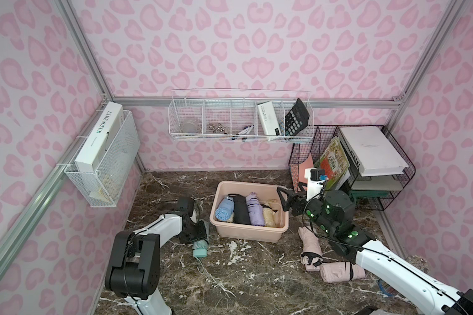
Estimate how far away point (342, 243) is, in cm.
56.9
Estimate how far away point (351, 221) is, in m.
0.59
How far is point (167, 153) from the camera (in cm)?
119.4
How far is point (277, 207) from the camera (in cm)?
103.6
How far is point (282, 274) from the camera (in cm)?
88.1
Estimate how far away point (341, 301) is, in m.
0.82
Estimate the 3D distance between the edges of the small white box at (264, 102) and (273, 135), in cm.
13.1
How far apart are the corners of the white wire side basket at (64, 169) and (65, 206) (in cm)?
14.0
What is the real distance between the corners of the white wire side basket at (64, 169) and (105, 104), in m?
0.25
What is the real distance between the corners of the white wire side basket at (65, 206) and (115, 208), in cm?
14.9
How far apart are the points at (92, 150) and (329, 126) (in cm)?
94.2
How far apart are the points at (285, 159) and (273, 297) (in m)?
0.68
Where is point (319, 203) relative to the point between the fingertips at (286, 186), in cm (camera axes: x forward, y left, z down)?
-9.5, -7.4, 4.7
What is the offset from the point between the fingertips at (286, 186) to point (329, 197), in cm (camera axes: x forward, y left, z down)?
-17.9, -7.0, 2.7
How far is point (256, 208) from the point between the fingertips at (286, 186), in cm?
23.7
